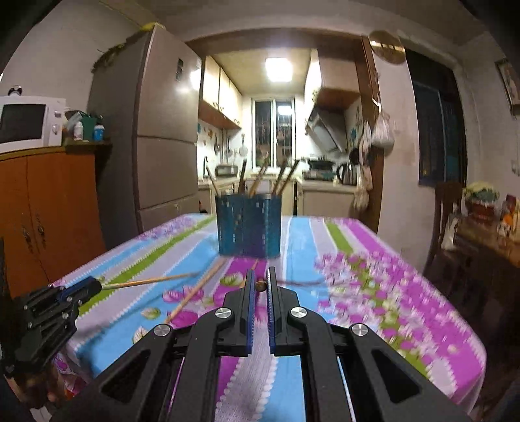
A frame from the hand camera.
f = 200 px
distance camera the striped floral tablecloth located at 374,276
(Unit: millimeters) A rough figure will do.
333 mm.
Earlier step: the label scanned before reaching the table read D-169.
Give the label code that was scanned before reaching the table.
D-169
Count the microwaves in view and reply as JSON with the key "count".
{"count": 1}
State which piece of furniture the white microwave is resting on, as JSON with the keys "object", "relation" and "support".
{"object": "white microwave", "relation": "on", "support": "brown wooden cabinet"}
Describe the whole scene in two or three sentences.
A table with a colourful striped and floral cloth stretches toward a kitchen, with a blue container of utensils standing on it and some long wooden utensils lying on the cloth. A tall grey refrigerator and a wooden cabinet are on the left, and a dark window and wooden furniture are on the right. Black gripper parts are visible in the foreground.
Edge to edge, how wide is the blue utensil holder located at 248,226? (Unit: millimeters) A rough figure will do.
141 mm.
